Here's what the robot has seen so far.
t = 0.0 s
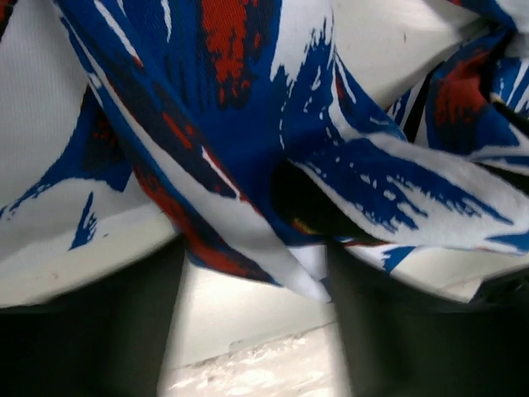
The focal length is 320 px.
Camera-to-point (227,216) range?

13.0 centimetres

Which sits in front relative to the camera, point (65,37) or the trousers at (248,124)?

Point (65,37)

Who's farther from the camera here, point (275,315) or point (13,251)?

Point (275,315)

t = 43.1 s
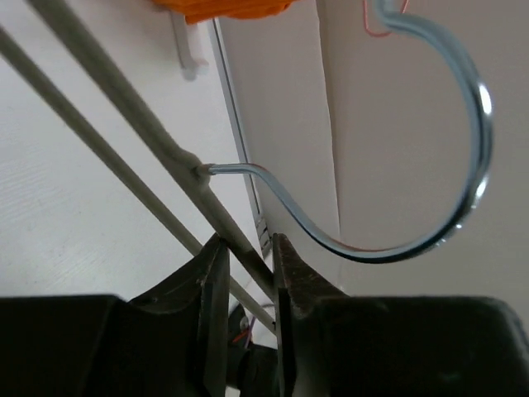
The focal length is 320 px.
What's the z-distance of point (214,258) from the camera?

10.6 centimetres

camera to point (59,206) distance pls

31.8 centimetres

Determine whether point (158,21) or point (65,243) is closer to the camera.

Point (65,243)

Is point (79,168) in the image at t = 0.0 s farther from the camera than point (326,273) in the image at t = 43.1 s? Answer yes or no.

No

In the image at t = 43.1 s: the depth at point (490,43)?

49.6 centimetres

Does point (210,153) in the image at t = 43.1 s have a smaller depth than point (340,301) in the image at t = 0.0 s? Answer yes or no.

No

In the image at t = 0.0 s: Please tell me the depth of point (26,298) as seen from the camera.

17.2 centimetres

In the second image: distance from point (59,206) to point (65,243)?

3.8 centimetres

